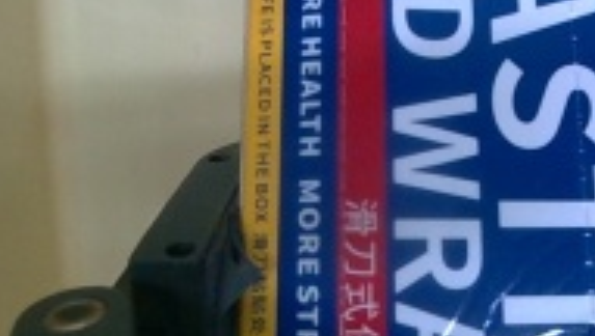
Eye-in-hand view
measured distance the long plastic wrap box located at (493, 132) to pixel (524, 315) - 22 millimeters
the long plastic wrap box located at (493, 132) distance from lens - 80 millimeters
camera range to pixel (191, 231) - 78 millimeters
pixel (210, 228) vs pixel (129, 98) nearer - pixel (210, 228)
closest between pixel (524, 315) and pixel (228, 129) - pixel (524, 315)
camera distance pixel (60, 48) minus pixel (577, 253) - 155 millimeters
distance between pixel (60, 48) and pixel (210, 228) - 176 millimeters
